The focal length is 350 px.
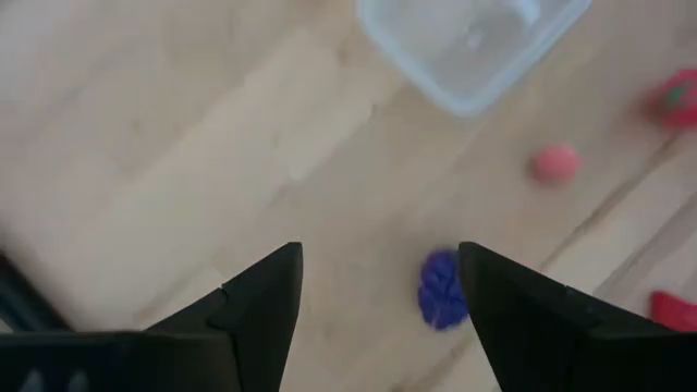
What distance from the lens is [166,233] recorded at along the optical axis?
11.34 inches

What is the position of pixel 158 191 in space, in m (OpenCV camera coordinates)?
(-0.159, -0.007, 0.289)

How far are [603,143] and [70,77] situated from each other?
17.84 inches

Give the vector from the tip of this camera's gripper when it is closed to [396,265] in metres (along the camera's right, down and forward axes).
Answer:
(0.027, 0.035, 0.181)

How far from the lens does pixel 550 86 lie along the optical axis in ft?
0.980

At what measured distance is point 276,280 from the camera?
7.9cm

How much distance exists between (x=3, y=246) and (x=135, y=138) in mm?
137

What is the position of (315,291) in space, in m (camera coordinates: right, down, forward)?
(-0.029, 0.075, 0.288)

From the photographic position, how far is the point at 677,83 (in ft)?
0.860

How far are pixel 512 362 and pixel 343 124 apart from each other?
0.241 metres

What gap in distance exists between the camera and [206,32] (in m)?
0.294

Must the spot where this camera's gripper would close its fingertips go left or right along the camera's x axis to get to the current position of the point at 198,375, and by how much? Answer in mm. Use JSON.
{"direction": "left", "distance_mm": 31}

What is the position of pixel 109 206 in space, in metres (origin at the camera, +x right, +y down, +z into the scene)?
(-0.199, 0.006, 0.288)

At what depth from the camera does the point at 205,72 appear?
29.3cm

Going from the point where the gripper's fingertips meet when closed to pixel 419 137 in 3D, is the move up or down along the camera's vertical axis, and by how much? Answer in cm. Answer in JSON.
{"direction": "up", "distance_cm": 7.0}

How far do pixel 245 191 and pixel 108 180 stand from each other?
0.114 m

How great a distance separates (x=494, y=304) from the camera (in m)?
0.084

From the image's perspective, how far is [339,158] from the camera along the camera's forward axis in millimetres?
293

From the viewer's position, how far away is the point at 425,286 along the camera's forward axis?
10.29 inches

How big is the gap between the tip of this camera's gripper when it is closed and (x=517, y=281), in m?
0.042

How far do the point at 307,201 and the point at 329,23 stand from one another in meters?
0.152

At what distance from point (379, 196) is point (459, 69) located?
0.128 metres
